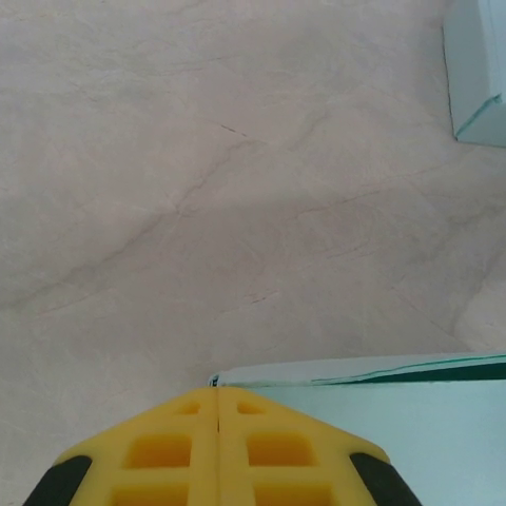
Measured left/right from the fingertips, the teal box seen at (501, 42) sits 17.7 cm right.
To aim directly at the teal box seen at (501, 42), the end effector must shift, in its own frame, up.
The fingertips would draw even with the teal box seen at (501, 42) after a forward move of 21.8 cm.
